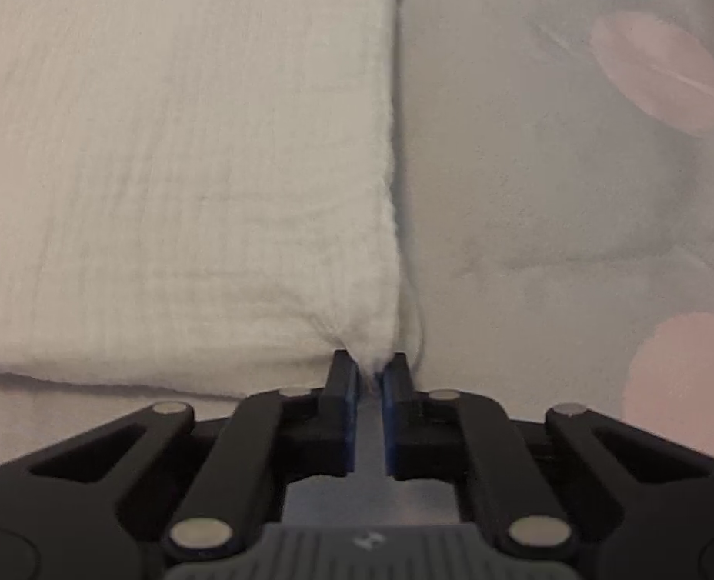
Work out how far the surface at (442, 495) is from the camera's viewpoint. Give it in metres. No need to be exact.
0.16 metres

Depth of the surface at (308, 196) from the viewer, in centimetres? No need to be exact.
19 centimetres

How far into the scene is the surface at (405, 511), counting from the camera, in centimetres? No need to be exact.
16 centimetres

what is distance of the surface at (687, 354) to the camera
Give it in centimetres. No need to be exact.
18 centimetres

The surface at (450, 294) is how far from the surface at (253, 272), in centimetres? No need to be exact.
6 centimetres

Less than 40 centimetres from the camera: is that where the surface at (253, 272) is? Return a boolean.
true

